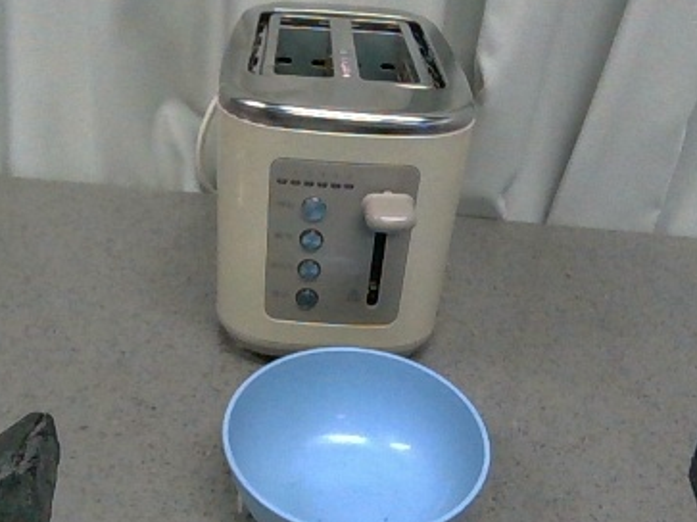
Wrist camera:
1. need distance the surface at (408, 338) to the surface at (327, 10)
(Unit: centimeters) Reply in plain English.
The vector from the surface at (408, 338) to the surface at (327, 10) has a length of 26.6 centimeters.
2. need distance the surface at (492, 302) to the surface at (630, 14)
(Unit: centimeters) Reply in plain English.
The vector from the surface at (492, 302) to the surface at (630, 14) has a length of 24.7 centimeters.
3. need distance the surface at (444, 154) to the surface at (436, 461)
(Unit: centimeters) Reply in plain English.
The vector from the surface at (444, 154) to the surface at (436, 461) has a length of 17.2 centimeters.
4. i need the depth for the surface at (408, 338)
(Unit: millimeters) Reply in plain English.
From the viewpoint of this photo, the surface at (408, 338) is 506 millimeters away.
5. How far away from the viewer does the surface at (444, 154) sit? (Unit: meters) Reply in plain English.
Seen from the camera, the surface at (444, 154) lies at a depth of 0.443 meters.
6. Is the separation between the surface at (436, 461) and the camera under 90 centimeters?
Yes
